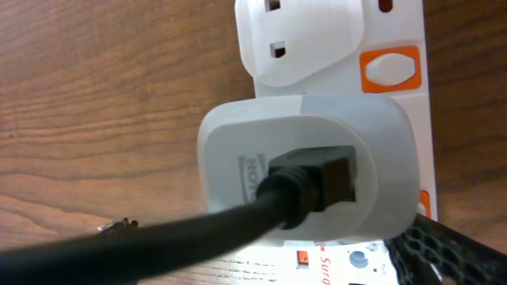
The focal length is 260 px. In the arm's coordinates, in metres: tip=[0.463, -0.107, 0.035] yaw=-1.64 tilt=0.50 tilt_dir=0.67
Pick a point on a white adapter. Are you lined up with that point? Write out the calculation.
White adapter: at (254, 129)
Spot straight below the gripper: (281, 200)
Offset right in the picture ≈ 0.006 m (as if seen from straight overhead; perspective puts the point's pixel left of the landing spot)
Offset up in the picture ≈ 0.040 m
Picture right, in the arm's axes = (cos(yaw), sin(yaw)) = (cos(-1.64), sin(-1.64)) = (-0.069, -0.998)
Picture up, in the arm's axes = (-sin(yaw), cos(yaw)) = (0.998, -0.069)
Move = offset right * picture right + offset up * picture up = 0.006 * (-0.069, -0.998) + 0.040 * (0.998, -0.069) = (0.040, -0.009) m
Target = tip + move = (0.463, -0.107) + (0.040, -0.009) = (0.503, -0.116) m
Length of the move = sqrt(0.040^2 + (-0.009)^2) = 0.041 m
Lined up (within 0.02 m)? 0.041 >= 0.02, so no
